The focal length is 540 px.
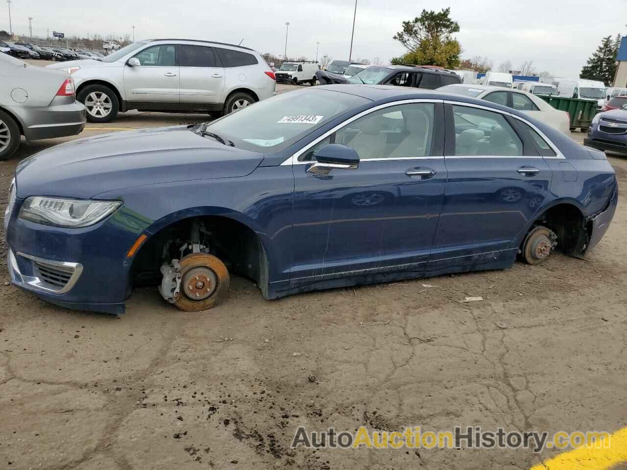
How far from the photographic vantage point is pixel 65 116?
7.40 metres

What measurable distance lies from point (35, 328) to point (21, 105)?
16.0 ft

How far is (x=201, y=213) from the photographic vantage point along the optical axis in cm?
332

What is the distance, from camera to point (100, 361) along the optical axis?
3041 millimetres

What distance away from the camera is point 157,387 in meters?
2.85

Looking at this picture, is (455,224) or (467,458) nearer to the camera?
(467,458)

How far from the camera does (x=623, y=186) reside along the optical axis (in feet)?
31.8

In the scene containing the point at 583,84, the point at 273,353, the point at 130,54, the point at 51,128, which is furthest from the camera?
the point at 583,84

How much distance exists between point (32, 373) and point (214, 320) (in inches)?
43.8

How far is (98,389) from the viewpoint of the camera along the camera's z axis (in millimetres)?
2795

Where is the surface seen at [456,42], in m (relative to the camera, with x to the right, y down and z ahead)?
(14.39, -19.35, 54.44)

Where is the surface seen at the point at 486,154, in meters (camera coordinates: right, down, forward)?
(1.40, -0.65, 4.40)

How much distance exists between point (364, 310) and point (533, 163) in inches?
78.4

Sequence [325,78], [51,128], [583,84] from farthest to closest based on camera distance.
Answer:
[583,84] > [325,78] > [51,128]

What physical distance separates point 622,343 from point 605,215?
176 cm

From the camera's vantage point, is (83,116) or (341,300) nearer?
(341,300)

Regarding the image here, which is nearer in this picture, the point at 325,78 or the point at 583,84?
the point at 325,78

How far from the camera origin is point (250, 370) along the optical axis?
3.09 metres

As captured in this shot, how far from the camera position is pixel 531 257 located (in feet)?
16.5

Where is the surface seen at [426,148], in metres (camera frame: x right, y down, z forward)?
(0.86, -0.66, 4.13)

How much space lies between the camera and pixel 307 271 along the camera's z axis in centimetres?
377

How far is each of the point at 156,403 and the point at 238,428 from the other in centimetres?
45

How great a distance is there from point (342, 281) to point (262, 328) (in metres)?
0.76
